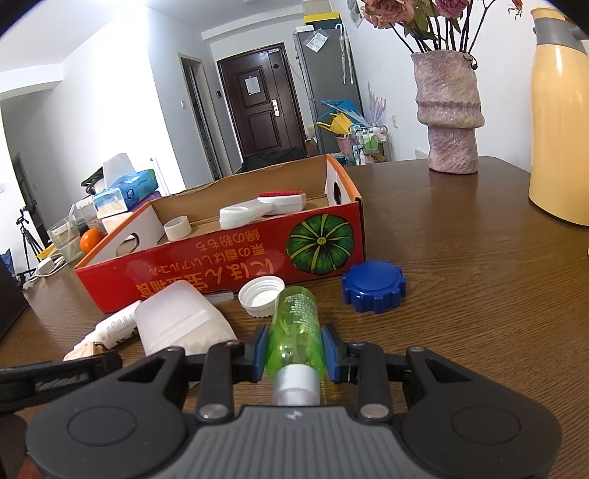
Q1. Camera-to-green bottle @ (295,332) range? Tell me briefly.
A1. Around 12.5 cm.

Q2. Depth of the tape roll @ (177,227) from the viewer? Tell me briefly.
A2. I'd say 42.0 cm.

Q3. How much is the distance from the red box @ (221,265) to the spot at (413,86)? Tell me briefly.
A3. It's about 143.1 cm.

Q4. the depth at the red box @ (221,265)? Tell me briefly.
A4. I'd say 24.6 cm.

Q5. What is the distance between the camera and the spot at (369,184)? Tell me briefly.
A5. I'd say 45.9 cm.

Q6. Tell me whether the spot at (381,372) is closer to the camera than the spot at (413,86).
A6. Yes

